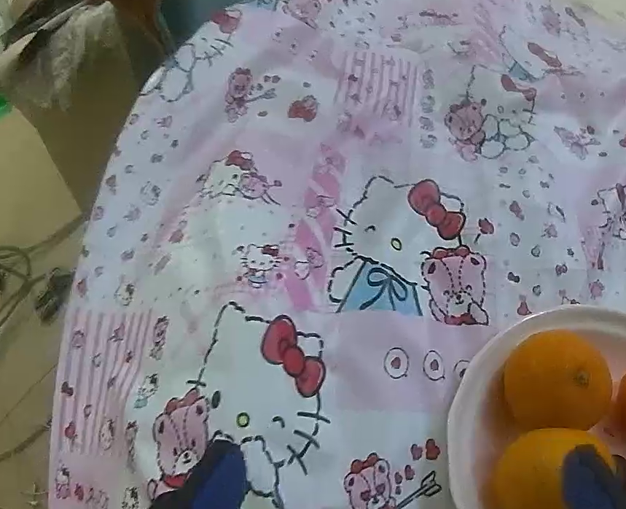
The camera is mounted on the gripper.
The z-distance from the camera to the spot at pixel <125, 199> is 33.4 centimeters.
The distance from the camera to the spot at pixel <150, 55> is 38.5 centimeters.
The depth of the spot at pixel <339, 20> is 47.8 centimeters.
Looking at the spot at pixel <243, 142> and the spot at pixel <82, 290>, the camera sits closer to the spot at pixel <82, 290>.
Going straight from the spot at pixel <107, 184> to the spot at pixel <82, 290> covers 8.3 centimeters.
Going straight from the spot at pixel <339, 20> to the spot at pixel <371, 168> covers 23.5 centimeters.
The distance from the camera to the spot at pixel <107, 184> comes out to 32.7 centimeters.
From the look of it, the spot at pixel <371, 168> is 36.7 centimeters from the camera.
